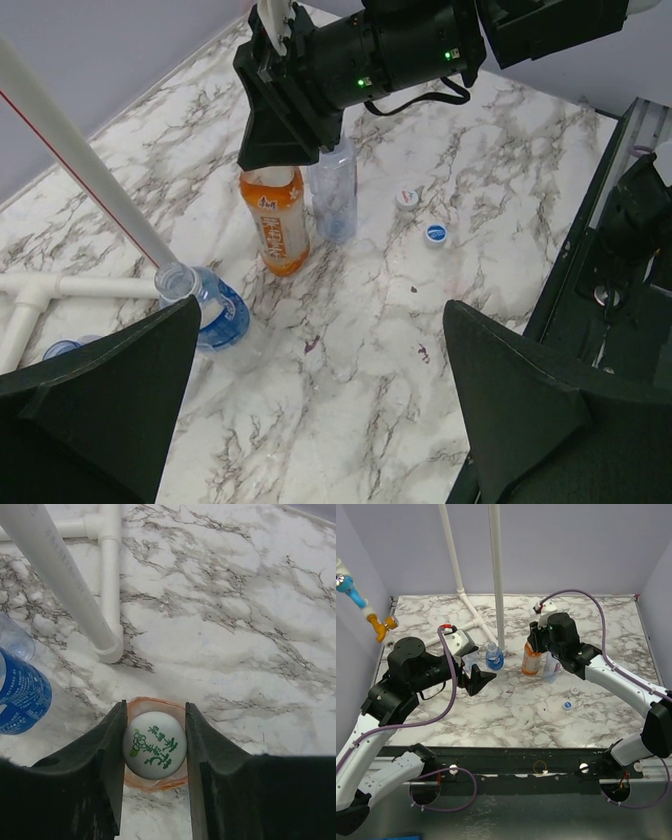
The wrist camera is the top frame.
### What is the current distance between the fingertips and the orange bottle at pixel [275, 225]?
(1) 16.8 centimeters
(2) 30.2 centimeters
2

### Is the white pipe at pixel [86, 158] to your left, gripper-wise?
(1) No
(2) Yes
2

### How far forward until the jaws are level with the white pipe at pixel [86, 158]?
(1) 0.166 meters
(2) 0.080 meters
1

